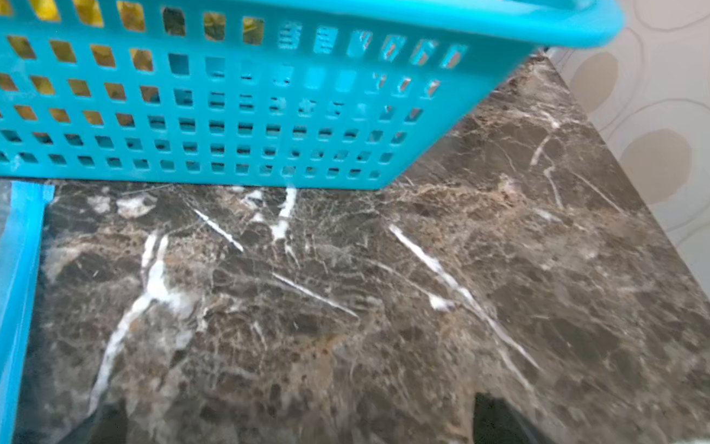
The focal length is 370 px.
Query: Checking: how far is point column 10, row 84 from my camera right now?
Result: about 10.0 centimeters
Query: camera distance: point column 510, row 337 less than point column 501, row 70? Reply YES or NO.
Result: NO
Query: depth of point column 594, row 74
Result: about 41.2 centimeters
